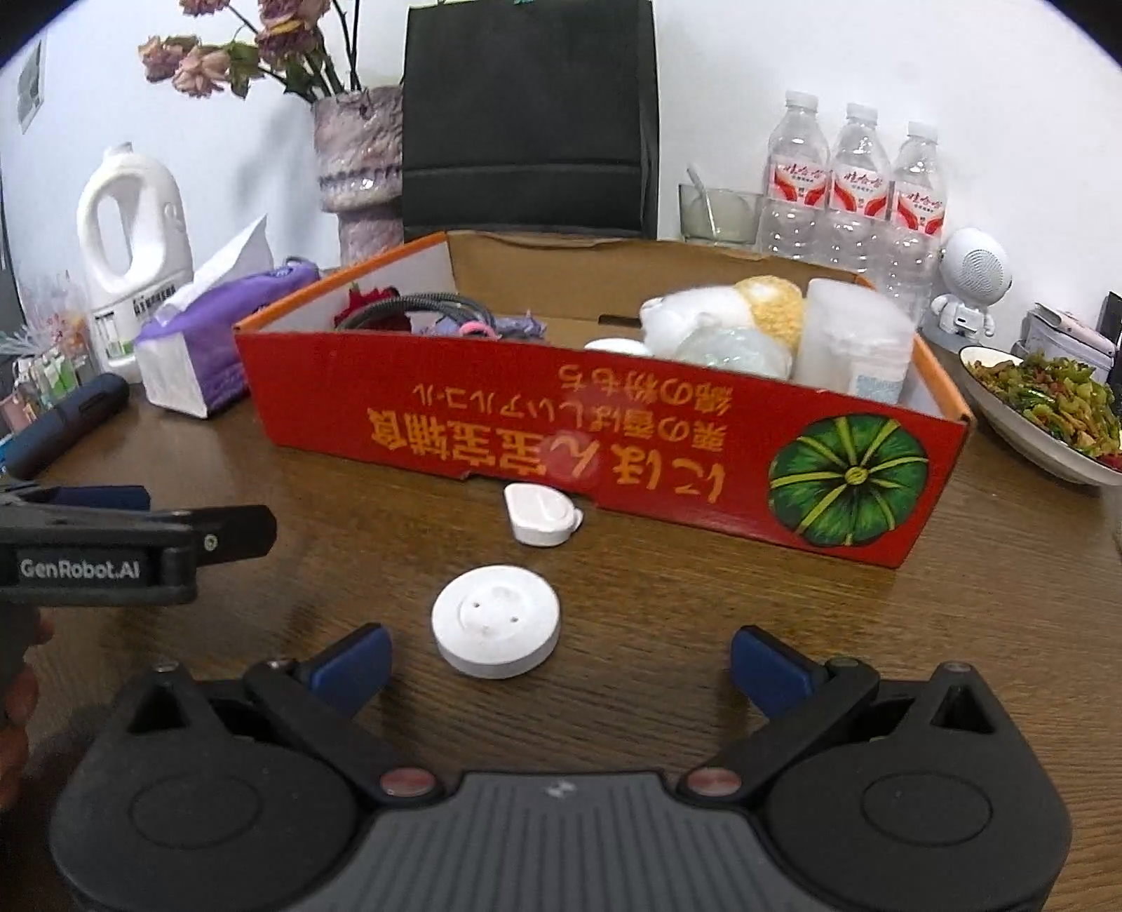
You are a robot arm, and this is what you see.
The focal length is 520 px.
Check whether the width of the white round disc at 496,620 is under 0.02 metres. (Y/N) N
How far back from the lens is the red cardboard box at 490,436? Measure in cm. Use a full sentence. In camera coordinates, the red cardboard box at 490,436 has a depth of 20.5 centimetres.
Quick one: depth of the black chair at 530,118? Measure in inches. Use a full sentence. The camera sees the black chair at 530,118 at a depth of 15.3 inches.
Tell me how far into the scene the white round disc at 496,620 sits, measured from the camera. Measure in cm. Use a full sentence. Along the camera's viewing axis, the white round disc at 496,620 is 16.0 centimetres out.
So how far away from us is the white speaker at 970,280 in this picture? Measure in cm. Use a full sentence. In camera coordinates, the white speaker at 970,280 has a depth of 35.9 centimetres.
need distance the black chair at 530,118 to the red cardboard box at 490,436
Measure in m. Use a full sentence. The distance separating the black chair at 530,118 and the red cardboard box at 490,436 is roughly 0.379 metres.
